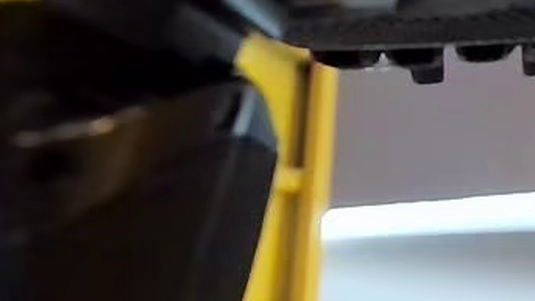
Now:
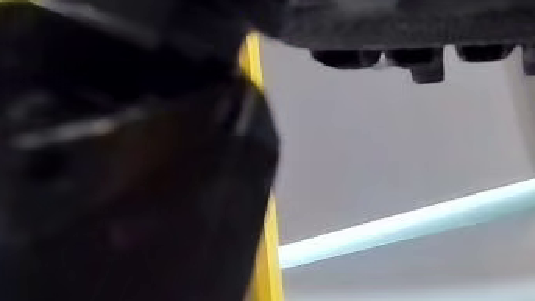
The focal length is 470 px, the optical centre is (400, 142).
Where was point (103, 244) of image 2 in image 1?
on the gripper
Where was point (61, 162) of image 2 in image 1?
on the gripper
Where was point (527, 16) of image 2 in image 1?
on the gripper
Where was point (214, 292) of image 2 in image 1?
on the gripper
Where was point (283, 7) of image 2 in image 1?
on the gripper
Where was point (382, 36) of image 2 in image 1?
on the gripper
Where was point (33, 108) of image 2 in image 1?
on the gripper
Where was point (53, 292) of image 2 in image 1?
on the gripper
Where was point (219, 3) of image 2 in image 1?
on the gripper
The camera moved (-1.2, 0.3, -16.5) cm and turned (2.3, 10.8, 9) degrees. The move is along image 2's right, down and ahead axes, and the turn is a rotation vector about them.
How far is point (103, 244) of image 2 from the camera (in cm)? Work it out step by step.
Match in image 1: it moves with the camera, so can't triangulate
Depth ≈ 5.0 cm
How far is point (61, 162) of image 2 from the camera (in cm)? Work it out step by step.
Match in image 1: it moves with the camera, so can't triangulate
Depth ≈ 4.5 cm
